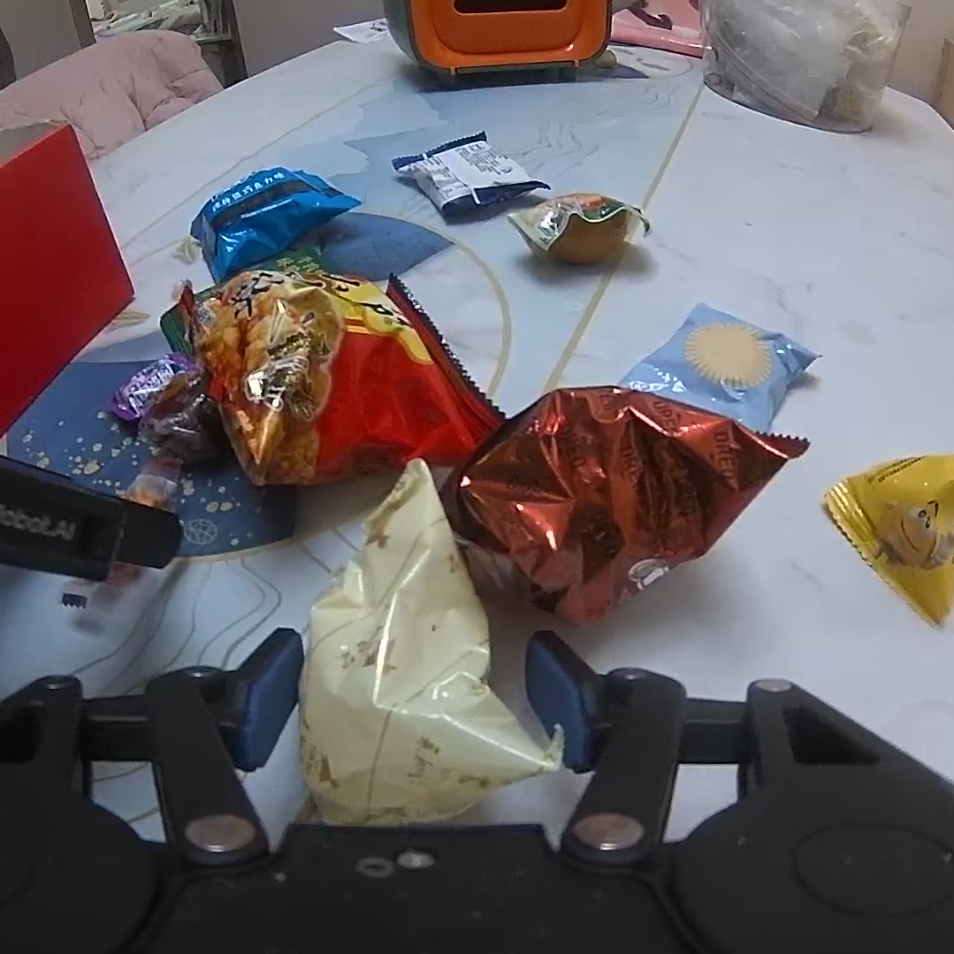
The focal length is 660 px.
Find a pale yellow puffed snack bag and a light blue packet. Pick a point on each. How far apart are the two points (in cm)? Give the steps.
Pale yellow puffed snack bag: pixel (404, 731), depth ≈ 10.8 cm
Light blue packet: pixel (733, 368), depth ≈ 22.7 cm
Offset across the image ≈ 15.0 cm
Depth offset = 22.7 − 10.8 = 11.9 cm
Distance = √(offset across the image² + depth offset²) = √(15.0² + 11.9²) = 19.1 cm
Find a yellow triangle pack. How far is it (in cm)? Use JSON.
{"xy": [905, 512], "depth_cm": 16.7}
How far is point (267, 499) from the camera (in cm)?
22.8
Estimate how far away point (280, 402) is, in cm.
17.7
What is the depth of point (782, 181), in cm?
36.8
